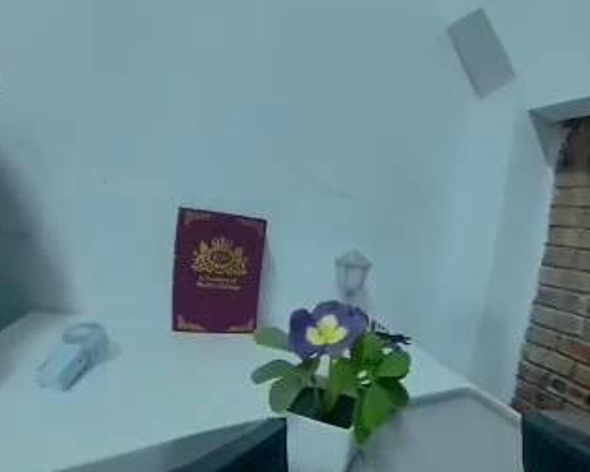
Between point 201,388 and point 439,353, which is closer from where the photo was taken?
point 201,388

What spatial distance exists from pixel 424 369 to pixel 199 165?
1.846ft

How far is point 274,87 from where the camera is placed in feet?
1.957

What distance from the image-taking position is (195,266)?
1.728 ft

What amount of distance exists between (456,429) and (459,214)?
1.954 feet

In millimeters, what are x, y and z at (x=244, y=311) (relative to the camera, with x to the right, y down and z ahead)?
(-99, 139, 543)

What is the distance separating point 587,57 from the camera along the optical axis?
38.7 cm

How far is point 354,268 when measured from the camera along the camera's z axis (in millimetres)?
558

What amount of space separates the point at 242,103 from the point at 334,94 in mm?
196

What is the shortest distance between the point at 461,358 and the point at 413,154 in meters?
0.548

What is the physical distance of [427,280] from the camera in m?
0.675

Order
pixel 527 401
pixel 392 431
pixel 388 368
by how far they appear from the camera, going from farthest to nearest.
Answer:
pixel 527 401, pixel 392 431, pixel 388 368

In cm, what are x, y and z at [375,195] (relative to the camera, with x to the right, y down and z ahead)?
(18.1, -9.7, 64.5)

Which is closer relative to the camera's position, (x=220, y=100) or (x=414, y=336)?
(x=220, y=100)

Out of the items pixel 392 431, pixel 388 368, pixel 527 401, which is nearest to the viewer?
pixel 388 368

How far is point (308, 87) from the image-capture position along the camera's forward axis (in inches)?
24.00

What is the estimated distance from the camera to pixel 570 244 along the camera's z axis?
1.618 ft

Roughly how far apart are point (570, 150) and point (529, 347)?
0.592 m

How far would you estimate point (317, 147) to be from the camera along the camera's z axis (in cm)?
62.1

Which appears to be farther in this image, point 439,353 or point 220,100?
point 439,353

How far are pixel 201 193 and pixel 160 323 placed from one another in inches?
10.18

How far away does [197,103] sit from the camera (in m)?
0.571

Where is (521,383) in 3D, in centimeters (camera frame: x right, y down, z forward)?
(61.1, 41.5, 54.6)
